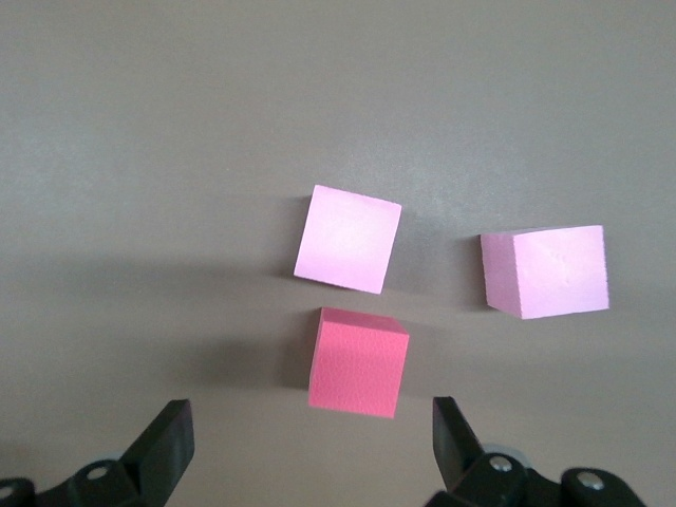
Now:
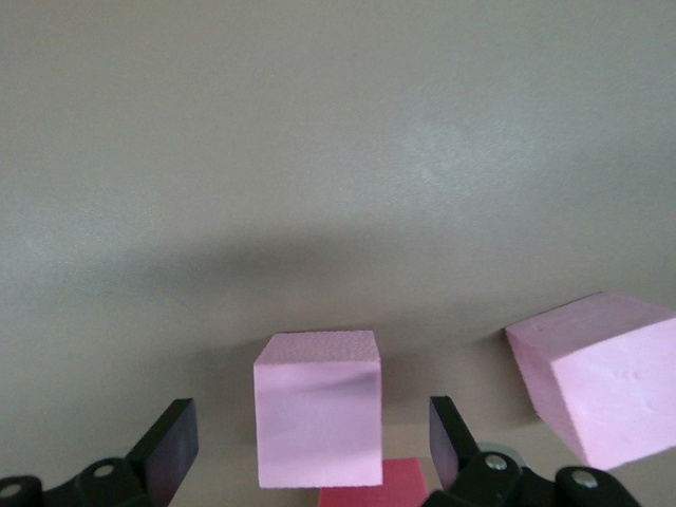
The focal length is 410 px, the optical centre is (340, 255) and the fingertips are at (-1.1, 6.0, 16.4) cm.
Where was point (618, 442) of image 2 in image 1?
[543, 301]
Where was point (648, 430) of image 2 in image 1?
[562, 297]
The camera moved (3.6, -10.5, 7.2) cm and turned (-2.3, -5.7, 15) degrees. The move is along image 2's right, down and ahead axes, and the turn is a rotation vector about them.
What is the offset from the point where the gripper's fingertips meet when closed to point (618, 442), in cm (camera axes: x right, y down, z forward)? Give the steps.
In image 1: (543, 301)
Lens distortion: small
With the camera's turn undone = (543, 301) rotated by (2.3, 5.7, -15) degrees = (599, 224)
Shift in y = 224 - 442 = -218 px
Pixels from centre = 224 - 255 = -31 px
Depth = (focal length × move down - pixels from centre × move ahead) / shift = (410 × (-10.5) - (-31) × 7.2) / (-218) = (-4305 - (-223.2)) / (-218) = -4081.8 / (-218) = 18.7 cm
Right of the camera = (x - centre x) × depth / focal length = (618 - 340) × 18.7 / 410 = 12.7 cm
Down from the camera = (y - centre y) × depth / focal length = (442 - 255) × 18.7 / 410 = 8.5 cm
From the fingertips = (right, down, depth) - fingertips = (12.7, 8.5, 18.7) - (-1.1, 6.0, 16.4) = (13.8, 2.5, 2.3) cm
Between the fingers? no
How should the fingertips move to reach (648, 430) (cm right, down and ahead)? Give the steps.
In image 1: (562, 297)
Lens distortion: small
With the camera's turn undone = (562, 297) rotated by (2.3, 5.7, -15) degrees = (619, 215)
Shift in y = 215 - 430 = -215 px
Pixels from centre = 215 - 255 = -40 px
Depth = (focal length × move down - pixels from centre × move ahead) / shift = (410 × (-10.5) - (-40) × 7.2) / (-215) = (-4305 - (-288)) / (-215) = -4017 / (-215) = 18.7 cm
Right of the camera ≈ 14.2 cm
Down from the camera ≈ 8.1 cm
From the fingertips = (right, down, depth) - fingertips = (14.2, 8.1, 18.7) - (-1.1, 6.0, 16.4) = (15.3, 2.1, 2.3) cm
Between the fingers? no
